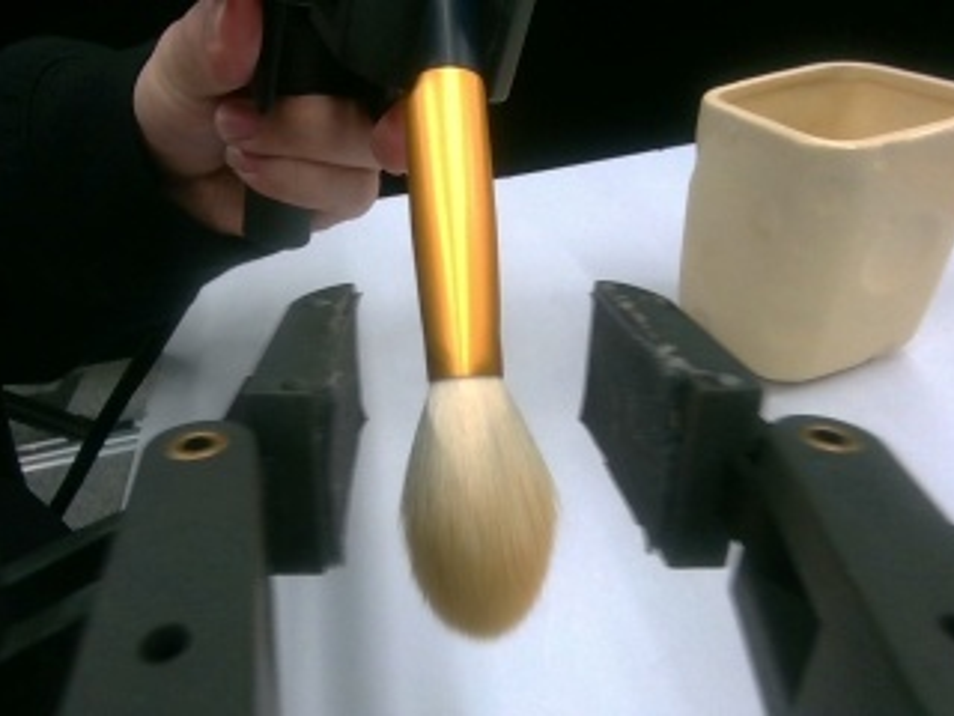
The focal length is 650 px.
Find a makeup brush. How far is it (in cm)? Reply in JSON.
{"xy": [478, 490], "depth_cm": 7.4}
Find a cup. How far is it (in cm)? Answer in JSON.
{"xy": [845, 144], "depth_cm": 21.4}
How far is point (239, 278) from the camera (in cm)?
42.2
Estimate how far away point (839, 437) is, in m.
0.074
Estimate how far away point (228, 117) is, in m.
0.189
